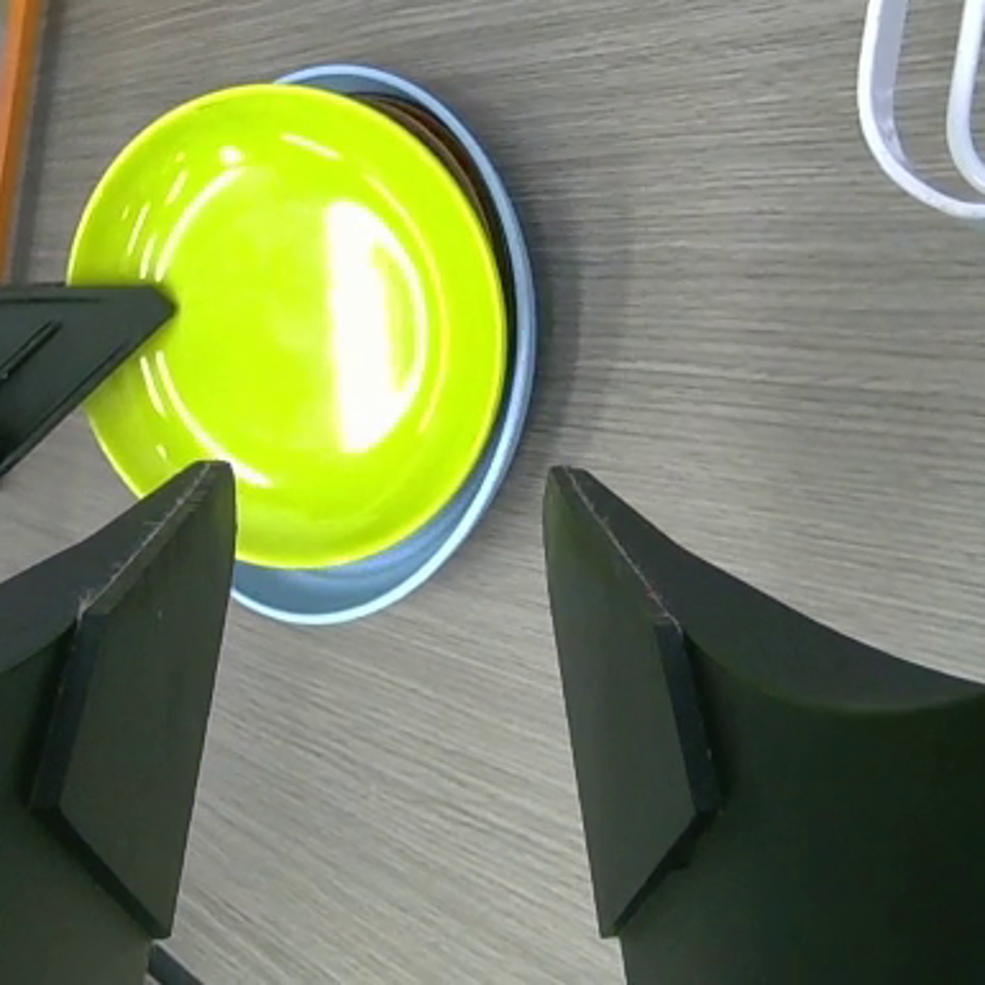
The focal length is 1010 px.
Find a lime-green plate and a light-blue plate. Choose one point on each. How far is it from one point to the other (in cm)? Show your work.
Lime-green plate: at (328, 359), depth ≈ 33.1 cm
Light-blue plate: at (333, 594), depth ≈ 34.4 cm
Gap in the image plane ≈ 8.1 cm
Depth gap = 34.4 - 33.1 = 1.3 cm
Straight-line distance = sqrt(gap in the image plane^2 + depth gap^2) = sqrt(8.1^2 + 1.3^2) = 8.2 cm
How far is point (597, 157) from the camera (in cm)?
30.8
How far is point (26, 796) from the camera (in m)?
0.069
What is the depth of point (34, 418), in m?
0.321
